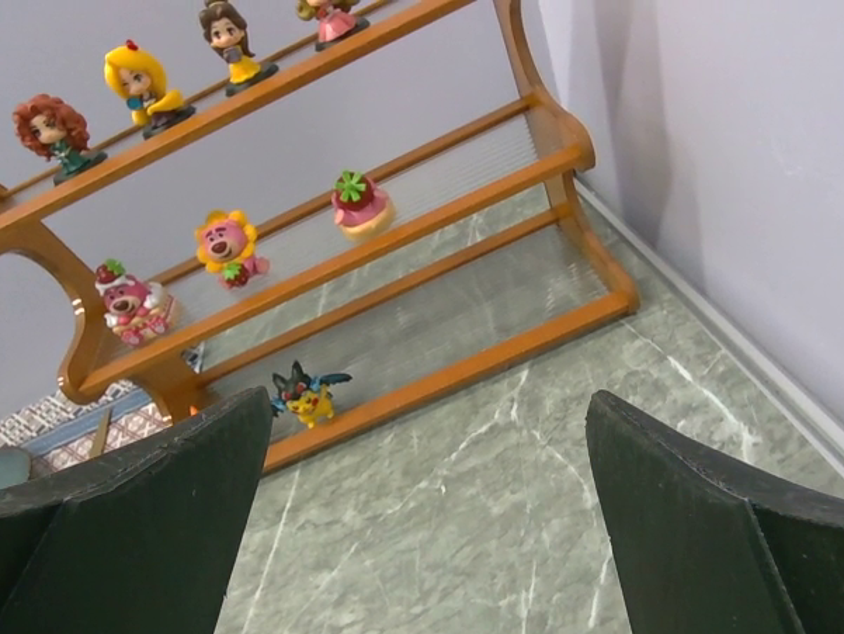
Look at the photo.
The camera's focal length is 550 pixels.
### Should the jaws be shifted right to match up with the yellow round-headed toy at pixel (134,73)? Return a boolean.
False

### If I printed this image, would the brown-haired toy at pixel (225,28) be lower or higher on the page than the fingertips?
Higher.

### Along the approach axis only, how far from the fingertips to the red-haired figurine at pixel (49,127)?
11.8 in.

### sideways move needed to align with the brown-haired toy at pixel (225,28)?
Left: 6.1 in.

